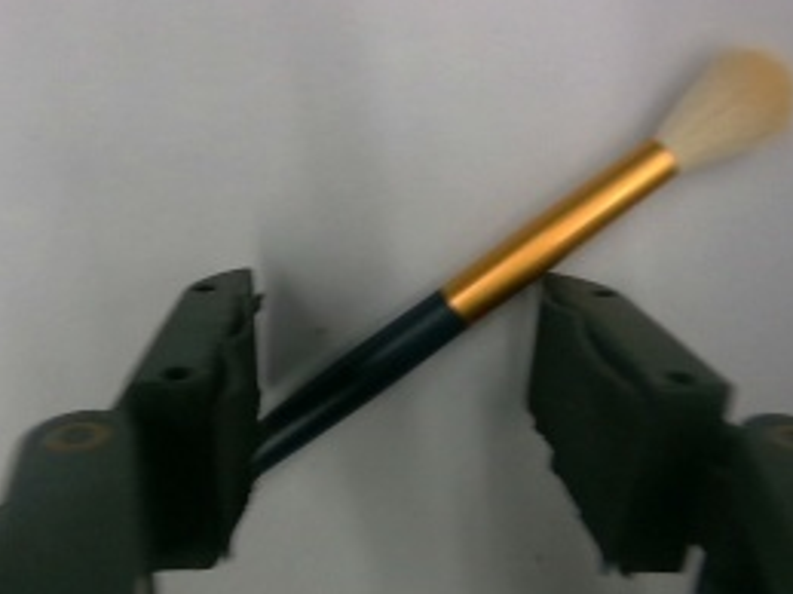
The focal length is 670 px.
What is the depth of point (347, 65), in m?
0.095
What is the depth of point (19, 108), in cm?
10.0
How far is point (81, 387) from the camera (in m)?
0.112
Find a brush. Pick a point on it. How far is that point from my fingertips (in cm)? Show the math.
Where the fingertips would meet: pixel (381, 323), depth ≈ 10.8 cm
Brush: pixel (733, 111), depth ≈ 9.1 cm
Forward = object depth - fingertip depth = 9.1 - 10.8 = -1.7 cm
Right of the fingertips ≈ 4.8 cm
Down from the fingertips ≈ -2.9 cm
Straight-line distance = √(forward² + right² + down²) = √((-1.7)² + 4.8² + (-2.9)²) = 5.9 cm
